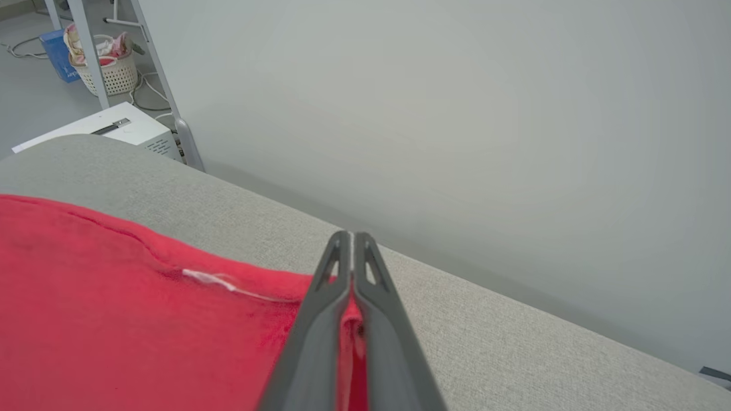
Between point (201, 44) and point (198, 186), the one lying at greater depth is point (201, 44).
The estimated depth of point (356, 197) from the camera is 63 cm.
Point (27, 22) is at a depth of 169 cm.
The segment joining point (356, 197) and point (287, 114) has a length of 20 cm.
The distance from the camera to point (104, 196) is 39 cm.
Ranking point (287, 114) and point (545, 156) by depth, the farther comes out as point (287, 114).
